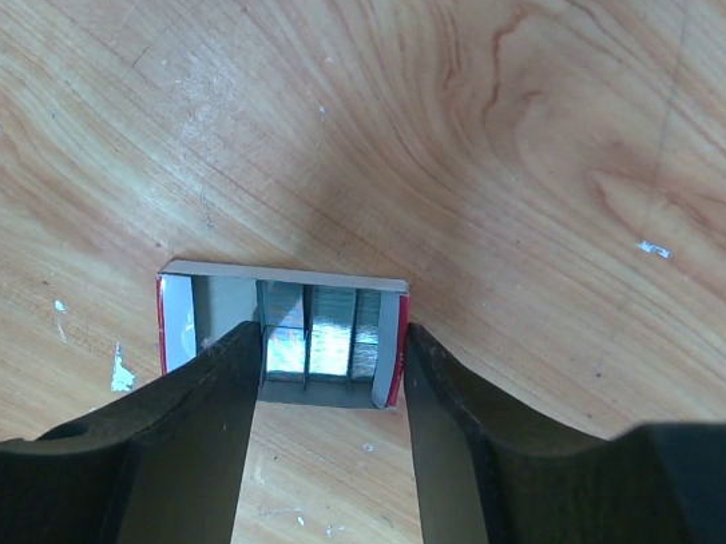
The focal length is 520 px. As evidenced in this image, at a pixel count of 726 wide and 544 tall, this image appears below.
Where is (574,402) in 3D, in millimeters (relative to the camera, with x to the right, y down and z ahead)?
(65, 40, 162)

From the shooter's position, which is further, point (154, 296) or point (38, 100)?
point (154, 296)

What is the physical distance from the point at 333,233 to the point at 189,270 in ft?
0.14

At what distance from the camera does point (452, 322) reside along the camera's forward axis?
151mm

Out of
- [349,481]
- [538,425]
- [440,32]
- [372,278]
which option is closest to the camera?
[538,425]

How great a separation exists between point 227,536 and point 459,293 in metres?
0.08

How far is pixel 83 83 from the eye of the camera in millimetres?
128

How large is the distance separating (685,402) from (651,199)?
68mm

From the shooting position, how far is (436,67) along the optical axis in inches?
4.94

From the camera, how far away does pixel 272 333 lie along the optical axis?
152 mm

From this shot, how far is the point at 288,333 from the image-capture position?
15.2 cm

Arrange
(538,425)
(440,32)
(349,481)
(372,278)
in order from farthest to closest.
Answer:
(349,481)
(372,278)
(440,32)
(538,425)

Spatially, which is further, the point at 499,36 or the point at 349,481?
the point at 349,481

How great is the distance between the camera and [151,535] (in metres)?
0.07

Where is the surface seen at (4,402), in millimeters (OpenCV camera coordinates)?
(-116, 42, 164)

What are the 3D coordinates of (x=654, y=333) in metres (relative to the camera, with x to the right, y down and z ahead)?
(0.085, 0.018, 0.152)

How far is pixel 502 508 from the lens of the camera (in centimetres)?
5.6

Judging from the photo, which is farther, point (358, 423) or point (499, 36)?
point (358, 423)

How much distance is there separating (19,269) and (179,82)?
7.3cm

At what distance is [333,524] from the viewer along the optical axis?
182mm

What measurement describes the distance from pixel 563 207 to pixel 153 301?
4.63 inches

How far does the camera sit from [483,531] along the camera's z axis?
6.2 cm
